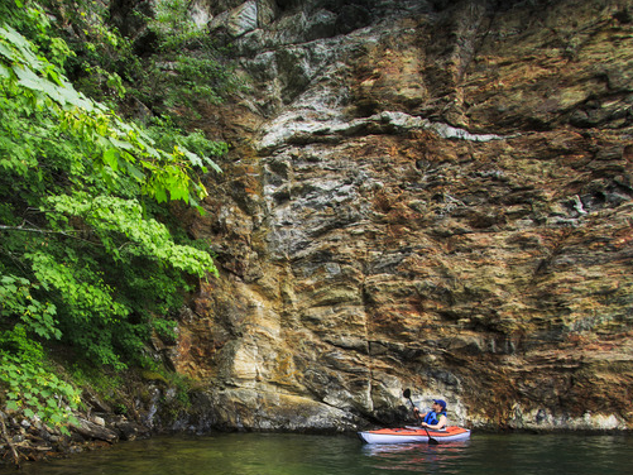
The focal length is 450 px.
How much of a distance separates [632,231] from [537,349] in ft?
13.4

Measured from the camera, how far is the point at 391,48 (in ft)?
55.2

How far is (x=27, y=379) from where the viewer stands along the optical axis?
12.7 ft

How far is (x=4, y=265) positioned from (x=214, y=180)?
30.0 feet

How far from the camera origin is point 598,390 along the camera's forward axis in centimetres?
1220

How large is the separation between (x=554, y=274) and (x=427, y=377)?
4.56m

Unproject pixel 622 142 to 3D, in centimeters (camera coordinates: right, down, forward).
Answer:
(878, -274, 1392)

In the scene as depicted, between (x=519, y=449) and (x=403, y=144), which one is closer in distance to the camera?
(x=519, y=449)

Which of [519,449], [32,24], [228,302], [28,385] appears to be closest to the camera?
[28,385]

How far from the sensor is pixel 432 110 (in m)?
15.8

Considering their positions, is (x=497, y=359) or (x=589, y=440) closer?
(x=589, y=440)

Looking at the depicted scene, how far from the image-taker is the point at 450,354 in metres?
13.3

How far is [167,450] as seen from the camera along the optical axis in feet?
27.4

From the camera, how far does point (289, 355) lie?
44.6 ft

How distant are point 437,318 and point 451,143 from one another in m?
5.77

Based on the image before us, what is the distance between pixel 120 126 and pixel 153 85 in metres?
13.8

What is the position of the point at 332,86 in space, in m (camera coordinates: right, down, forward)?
(0.53, -5.49, 16.73)

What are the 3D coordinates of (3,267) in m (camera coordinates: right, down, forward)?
(-5.23, 0.49, 7.11)

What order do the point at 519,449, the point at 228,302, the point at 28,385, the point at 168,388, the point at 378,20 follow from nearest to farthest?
the point at 28,385, the point at 519,449, the point at 168,388, the point at 228,302, the point at 378,20

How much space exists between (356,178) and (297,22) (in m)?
7.34

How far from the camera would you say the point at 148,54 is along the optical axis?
1669cm

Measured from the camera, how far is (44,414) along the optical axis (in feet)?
12.0
